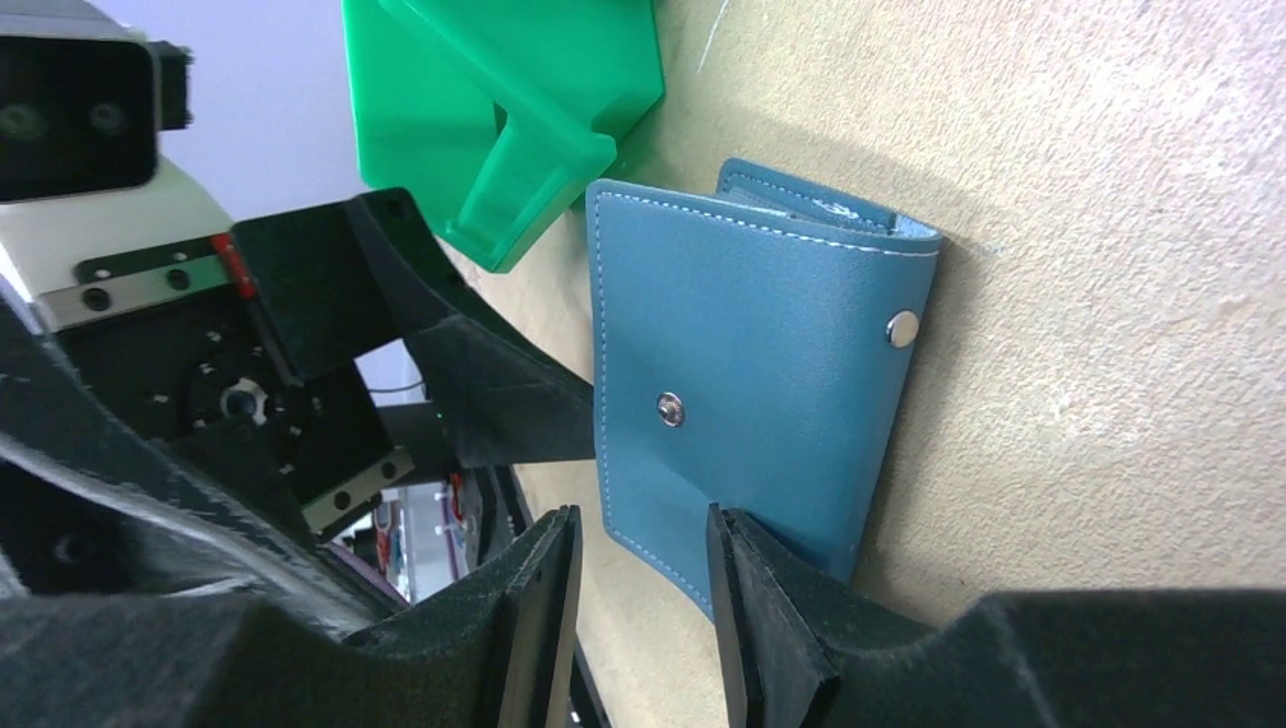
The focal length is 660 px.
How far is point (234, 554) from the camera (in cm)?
12.9
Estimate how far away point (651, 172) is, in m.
0.209
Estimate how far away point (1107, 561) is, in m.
0.094
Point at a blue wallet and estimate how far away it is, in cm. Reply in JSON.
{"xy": [762, 281], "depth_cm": 12.0}
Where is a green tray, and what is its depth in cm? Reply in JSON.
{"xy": [507, 87], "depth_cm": 16.8}
